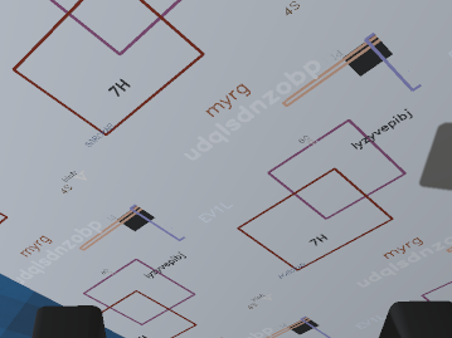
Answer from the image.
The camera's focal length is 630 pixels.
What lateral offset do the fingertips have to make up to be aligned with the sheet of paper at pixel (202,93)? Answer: 5 millimeters left.
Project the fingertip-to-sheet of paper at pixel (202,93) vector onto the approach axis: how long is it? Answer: 62 millimeters.
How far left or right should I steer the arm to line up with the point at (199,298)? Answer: 4 millimeters left.
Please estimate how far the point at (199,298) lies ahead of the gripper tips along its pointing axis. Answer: 62 millimeters.
